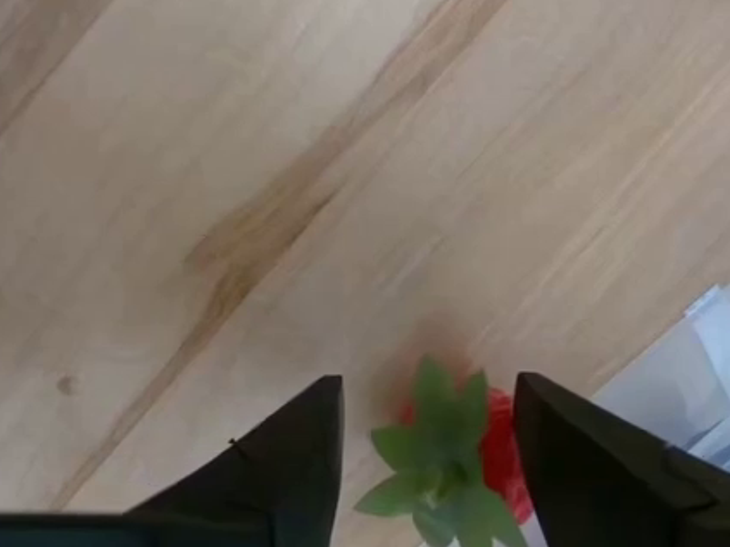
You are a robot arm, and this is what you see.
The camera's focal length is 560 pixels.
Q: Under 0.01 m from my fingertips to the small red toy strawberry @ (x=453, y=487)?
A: Nope.
